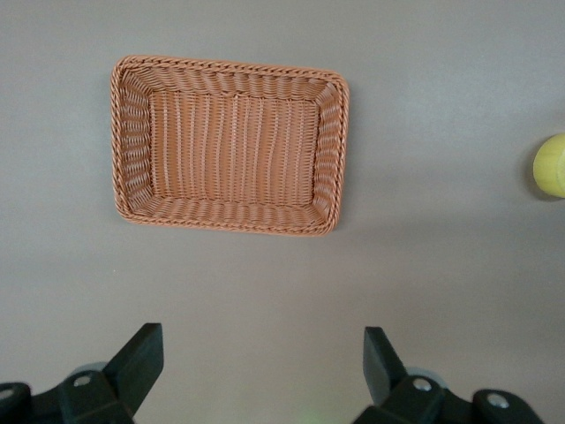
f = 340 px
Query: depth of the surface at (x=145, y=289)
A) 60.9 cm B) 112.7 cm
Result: A
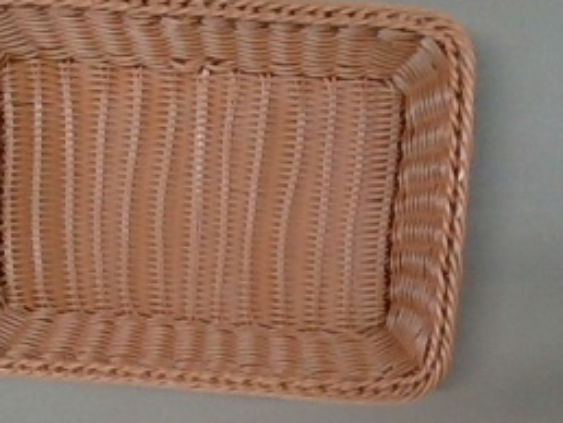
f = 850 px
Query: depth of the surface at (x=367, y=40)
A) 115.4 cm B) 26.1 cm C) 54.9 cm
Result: C
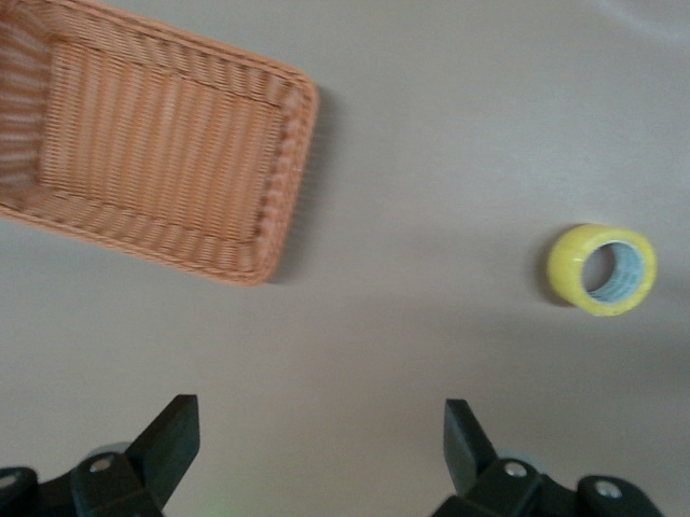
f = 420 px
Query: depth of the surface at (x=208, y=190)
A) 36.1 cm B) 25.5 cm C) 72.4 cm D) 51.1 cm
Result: D
